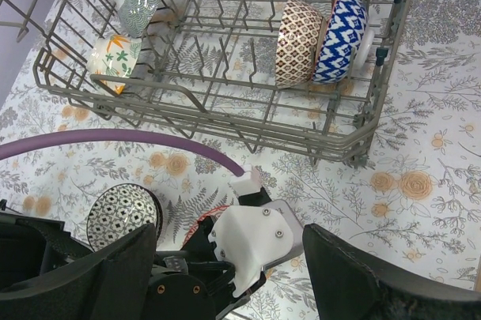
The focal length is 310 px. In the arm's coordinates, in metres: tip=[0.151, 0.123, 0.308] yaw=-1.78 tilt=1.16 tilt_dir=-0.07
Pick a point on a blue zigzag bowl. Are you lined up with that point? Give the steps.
Blue zigzag bowl: at (348, 23)
Going straight down, the gripper lands at: (299, 256)
Error right in the image ≈ 0.084 m
Error up in the image ≈ 0.250 m
Image right, in the arm's axes = (cos(yaw), sin(yaw)) = (cos(-1.78), sin(-1.78)) = (-0.208, -0.978)
Image up, in the arm's axes = (-sin(yaw), cos(yaw)) = (0.978, -0.208)
Move = error right × image right + error up × image up = 0.084 × (-0.208, -0.978) + 0.250 × (0.978, -0.208) = (0.227, -0.134) m
Goal = tip + move = (0.151, 0.123) + (0.227, -0.134) = (0.378, -0.011) m
Length of the move = √(0.227² + (-0.134)²) = 0.264 m
Lined up (within 0.02 m)? 0.264 ≥ 0.02, so no
